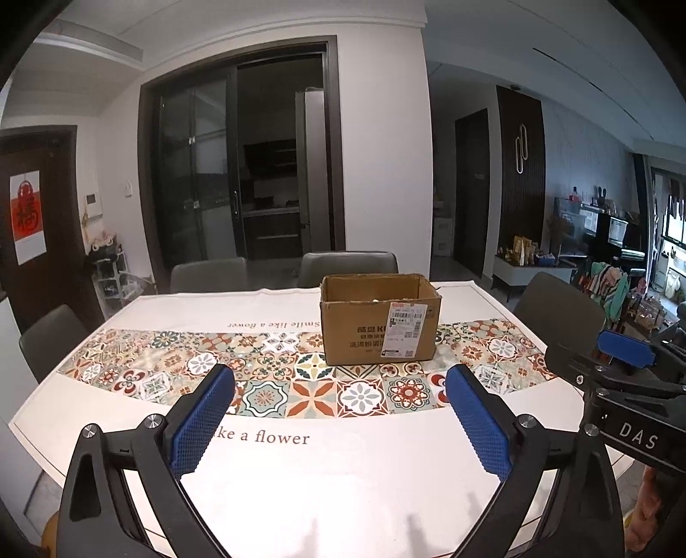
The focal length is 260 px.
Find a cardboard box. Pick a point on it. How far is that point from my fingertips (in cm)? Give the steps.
Where the fingertips would meet: pixel (339, 360), depth ≈ 13.1 cm
Cardboard box: pixel (380, 318), depth ≈ 49.3 cm
Ahead = object depth - fingertip depth = 49.3 - 13.1 = 36.2 cm
Right of the fingertips ≈ 7.6 cm
Down from the fingertips ≈ 1.5 cm
Distance = √(ahead² + right² + down²) = √(36.2² + 7.6² + 1.5²) = 37.0 cm
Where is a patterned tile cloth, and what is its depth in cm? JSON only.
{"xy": [284, 376], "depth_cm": 51.5}
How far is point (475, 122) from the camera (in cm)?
245.3
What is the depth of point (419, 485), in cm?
28.0
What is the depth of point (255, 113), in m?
2.978
